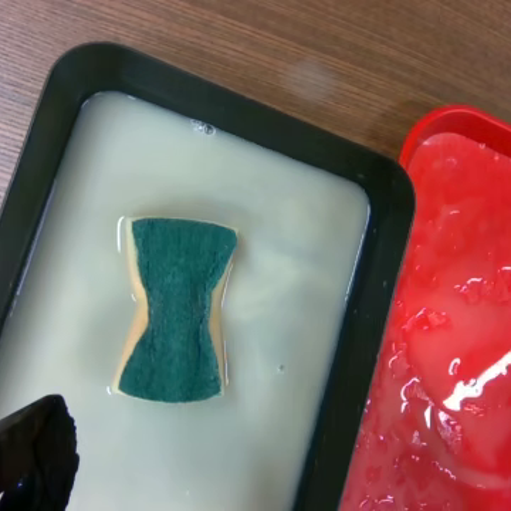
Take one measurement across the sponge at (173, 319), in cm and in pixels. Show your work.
Actual span ≈ 8.7 cm
Endpoints: (170, 402), (178, 219)
Span in the image = sqrt((178 - 170)^2 + (402 - 219)^2) = 183 px
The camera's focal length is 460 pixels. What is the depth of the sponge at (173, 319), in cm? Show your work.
Distance from the camera = focal length * actual span / span in the image = 460 * 8.7 / 183 = 21.9 cm
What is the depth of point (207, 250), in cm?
22.6
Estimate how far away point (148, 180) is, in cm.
24.3
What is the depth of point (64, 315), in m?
0.229
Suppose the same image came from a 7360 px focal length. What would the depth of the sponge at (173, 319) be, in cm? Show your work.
Distance from the camera = focal length * actual span / span in the image = 7360 * 8.7 / 183 = 349.9 cm
